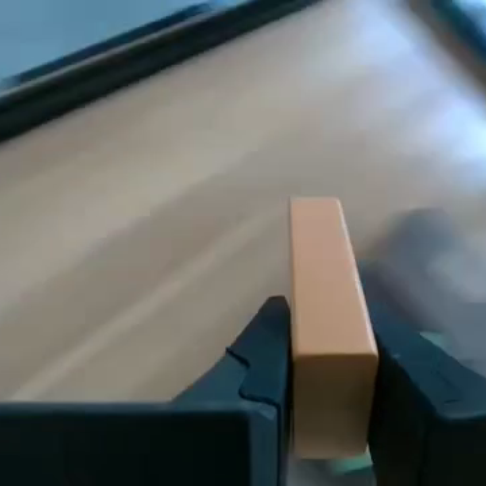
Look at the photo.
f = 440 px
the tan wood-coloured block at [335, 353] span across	16 millimetres
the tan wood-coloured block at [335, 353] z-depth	81 millimetres
